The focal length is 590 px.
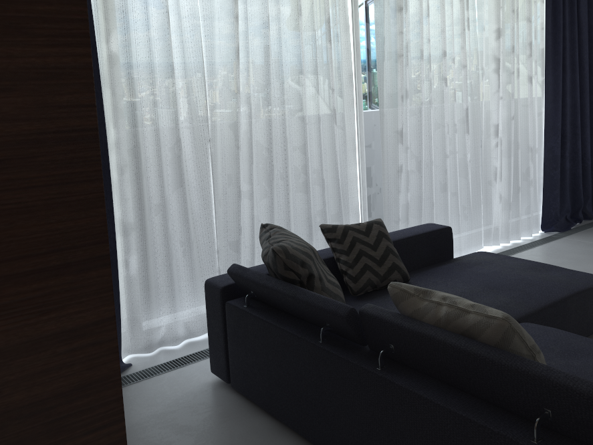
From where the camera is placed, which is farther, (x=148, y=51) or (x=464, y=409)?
(x=148, y=51)

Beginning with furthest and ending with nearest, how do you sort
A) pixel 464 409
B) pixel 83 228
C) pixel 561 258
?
pixel 561 258, pixel 464 409, pixel 83 228

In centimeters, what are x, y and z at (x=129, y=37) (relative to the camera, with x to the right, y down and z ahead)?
(-85, -94, 291)

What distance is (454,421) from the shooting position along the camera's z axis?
1.71 meters

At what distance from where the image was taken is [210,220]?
3386 millimetres

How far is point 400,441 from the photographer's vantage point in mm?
1910

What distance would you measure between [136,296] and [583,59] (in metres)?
4.57

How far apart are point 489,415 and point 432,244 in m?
1.97

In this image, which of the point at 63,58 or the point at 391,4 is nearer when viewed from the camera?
the point at 63,58

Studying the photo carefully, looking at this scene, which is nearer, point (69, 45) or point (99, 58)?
point (69, 45)

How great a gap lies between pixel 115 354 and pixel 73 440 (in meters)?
0.19

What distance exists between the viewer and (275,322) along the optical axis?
2427 mm

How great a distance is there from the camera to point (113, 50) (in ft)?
9.67

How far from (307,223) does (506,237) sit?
213 centimetres

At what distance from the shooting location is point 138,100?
3073 millimetres

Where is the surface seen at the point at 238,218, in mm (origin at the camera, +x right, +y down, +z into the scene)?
(-339, -25, 3454)

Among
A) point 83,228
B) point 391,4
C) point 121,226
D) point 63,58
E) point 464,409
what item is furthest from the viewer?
point 391,4

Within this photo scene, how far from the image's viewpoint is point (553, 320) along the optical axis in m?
2.87

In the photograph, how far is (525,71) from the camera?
493cm

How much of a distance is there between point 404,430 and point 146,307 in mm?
1761

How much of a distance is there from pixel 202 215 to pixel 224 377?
0.94 metres

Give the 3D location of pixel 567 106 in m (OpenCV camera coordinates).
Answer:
(2.48, -1.06, 5.33)

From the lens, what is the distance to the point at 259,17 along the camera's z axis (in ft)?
11.1
